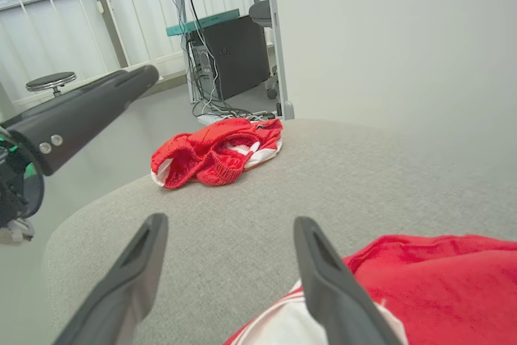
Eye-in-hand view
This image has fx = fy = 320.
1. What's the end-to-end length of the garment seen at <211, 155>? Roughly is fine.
I'd put the garment seen at <211, 155> at 19 centimetres.
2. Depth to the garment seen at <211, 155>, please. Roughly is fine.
The camera is 41 centimetres from the garment seen at <211, 155>.
